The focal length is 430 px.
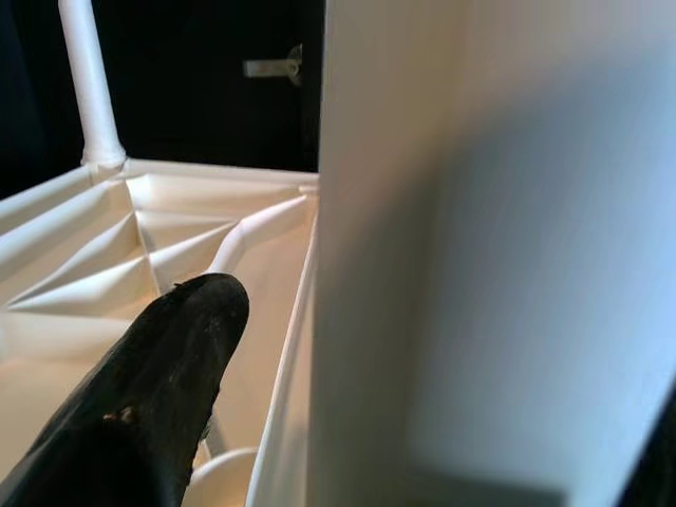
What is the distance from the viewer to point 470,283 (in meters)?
0.045

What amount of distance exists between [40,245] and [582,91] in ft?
1.373

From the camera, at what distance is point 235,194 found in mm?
476

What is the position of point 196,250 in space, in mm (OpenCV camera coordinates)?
(-111, 3, 339)

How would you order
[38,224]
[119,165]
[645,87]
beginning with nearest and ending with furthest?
[645,87]
[38,224]
[119,165]

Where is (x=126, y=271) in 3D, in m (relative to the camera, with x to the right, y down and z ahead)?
(-0.147, 0.018, 0.297)

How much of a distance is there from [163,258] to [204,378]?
0.875 ft

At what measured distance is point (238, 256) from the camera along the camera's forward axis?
38.3 centimetres

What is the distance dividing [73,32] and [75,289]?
1.037 ft

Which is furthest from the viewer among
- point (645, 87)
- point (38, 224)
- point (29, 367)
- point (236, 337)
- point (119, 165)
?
point (119, 165)

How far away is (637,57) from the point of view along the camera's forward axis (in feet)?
0.118

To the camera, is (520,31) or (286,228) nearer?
(520,31)

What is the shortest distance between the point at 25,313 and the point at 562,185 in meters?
0.289

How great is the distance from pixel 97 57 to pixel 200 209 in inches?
7.72

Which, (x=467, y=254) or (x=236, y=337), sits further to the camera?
(x=236, y=337)

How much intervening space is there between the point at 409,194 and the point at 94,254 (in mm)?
337

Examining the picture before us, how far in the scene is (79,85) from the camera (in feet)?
1.512

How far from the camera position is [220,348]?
0.266 ft

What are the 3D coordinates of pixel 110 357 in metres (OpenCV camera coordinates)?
(-0.035, 0.017, 0.066)

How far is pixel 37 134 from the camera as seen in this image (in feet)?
2.573

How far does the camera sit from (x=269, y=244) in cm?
42.9

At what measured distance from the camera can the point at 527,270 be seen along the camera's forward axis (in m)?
0.044

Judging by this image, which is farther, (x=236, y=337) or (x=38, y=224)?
(x=38, y=224)
